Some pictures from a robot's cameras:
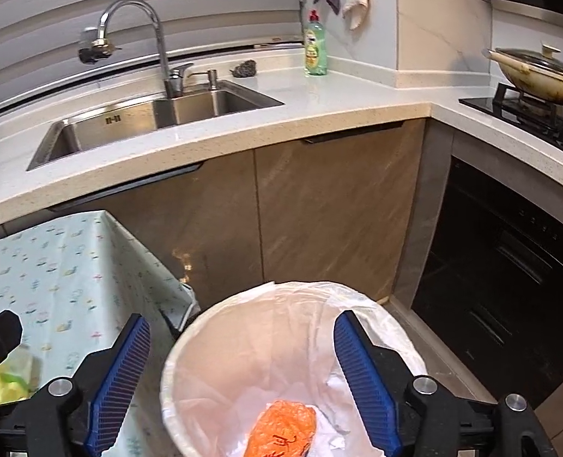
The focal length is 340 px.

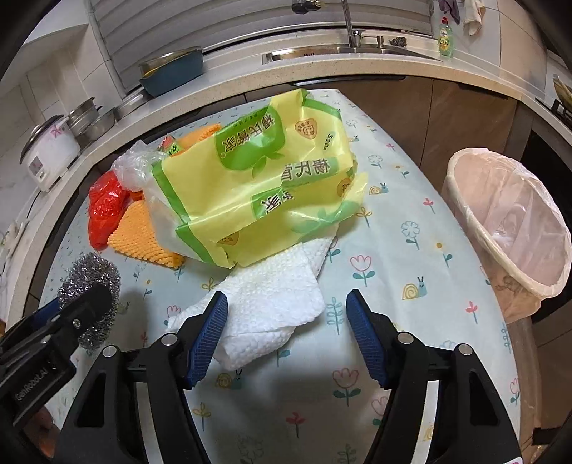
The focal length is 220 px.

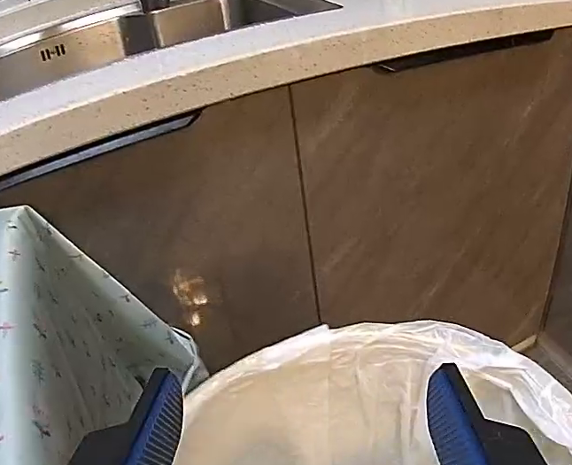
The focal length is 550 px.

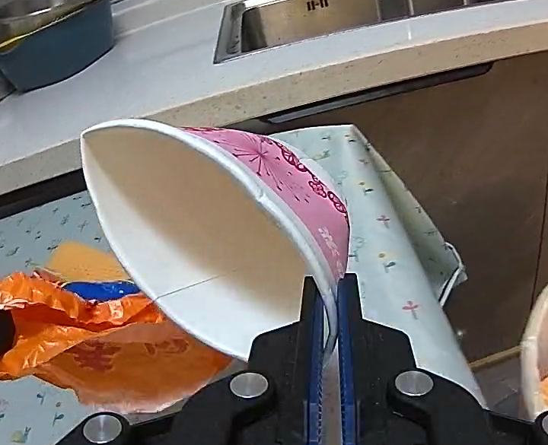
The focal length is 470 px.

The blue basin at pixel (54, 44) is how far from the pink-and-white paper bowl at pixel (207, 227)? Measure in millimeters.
Straight line: 805mm.
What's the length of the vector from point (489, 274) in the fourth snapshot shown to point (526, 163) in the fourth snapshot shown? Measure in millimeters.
About 227mm apart.
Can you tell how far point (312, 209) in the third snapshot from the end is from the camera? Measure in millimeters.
That's 141mm.
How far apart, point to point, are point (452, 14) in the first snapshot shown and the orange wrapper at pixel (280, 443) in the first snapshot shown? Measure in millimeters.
About 1235mm, straight-line.
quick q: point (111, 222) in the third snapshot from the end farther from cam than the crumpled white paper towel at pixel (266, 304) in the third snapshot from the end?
yes
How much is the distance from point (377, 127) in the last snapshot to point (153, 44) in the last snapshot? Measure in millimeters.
I get 484mm.
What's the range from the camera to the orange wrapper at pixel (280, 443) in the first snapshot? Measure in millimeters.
About 415mm from the camera.
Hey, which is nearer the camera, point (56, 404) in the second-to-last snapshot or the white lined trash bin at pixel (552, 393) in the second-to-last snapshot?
Should be the white lined trash bin at pixel (552, 393) in the second-to-last snapshot.
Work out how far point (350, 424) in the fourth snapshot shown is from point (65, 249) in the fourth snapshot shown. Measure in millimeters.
Close to 406mm.
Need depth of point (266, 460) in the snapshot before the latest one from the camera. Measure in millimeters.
Looks like 345mm.
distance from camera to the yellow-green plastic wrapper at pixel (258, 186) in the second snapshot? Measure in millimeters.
Looks like 142mm.
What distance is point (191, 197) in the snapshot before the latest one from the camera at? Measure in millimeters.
603mm.
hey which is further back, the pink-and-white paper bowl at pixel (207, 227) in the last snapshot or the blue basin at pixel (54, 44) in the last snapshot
The blue basin sits farther back.
